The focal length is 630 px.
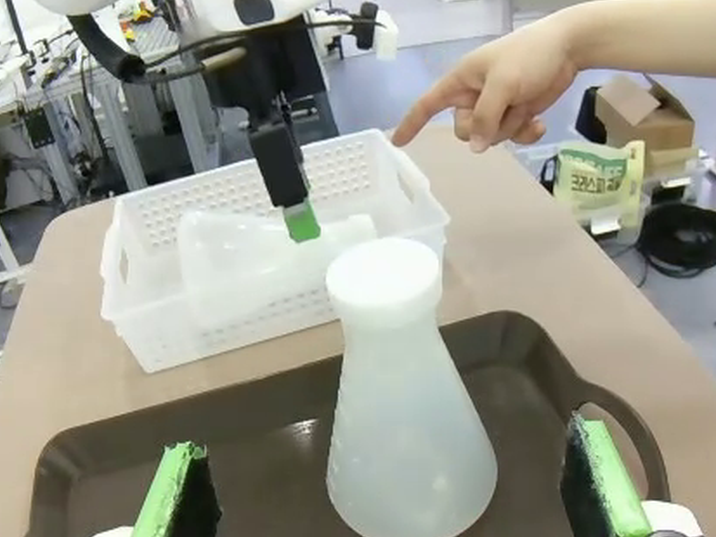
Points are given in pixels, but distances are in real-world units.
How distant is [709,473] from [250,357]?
0.358 meters

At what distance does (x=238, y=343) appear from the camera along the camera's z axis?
1.691 feet

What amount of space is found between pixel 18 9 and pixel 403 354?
273.7 centimetres

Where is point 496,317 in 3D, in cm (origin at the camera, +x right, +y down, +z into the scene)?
(10.2, 3.6, 45.3)

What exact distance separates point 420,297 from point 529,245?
347mm

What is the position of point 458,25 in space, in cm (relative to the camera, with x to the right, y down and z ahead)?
(75.7, -187.5, 454.3)

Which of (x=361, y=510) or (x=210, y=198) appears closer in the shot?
(x=361, y=510)

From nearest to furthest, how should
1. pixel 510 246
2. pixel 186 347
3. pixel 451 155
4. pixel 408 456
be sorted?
pixel 408 456 → pixel 186 347 → pixel 510 246 → pixel 451 155

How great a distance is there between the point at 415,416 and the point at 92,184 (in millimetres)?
2524

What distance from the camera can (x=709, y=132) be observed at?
266.7 cm

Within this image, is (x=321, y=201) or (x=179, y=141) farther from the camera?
(x=179, y=141)

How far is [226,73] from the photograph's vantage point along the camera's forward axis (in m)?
0.417

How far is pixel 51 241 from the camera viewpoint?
733 mm

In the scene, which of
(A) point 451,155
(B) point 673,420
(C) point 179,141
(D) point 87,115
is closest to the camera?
(B) point 673,420

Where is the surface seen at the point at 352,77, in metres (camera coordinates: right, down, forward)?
(-0.037, -1.193, 3.795)

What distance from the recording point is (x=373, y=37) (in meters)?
0.438

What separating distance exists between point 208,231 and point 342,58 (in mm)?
3960

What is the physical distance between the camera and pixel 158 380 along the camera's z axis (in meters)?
0.499

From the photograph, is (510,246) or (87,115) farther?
(87,115)

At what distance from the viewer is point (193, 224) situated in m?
0.496

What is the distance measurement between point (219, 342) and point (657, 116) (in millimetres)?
1901

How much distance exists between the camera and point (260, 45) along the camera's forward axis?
0.409 metres

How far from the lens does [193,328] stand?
488mm
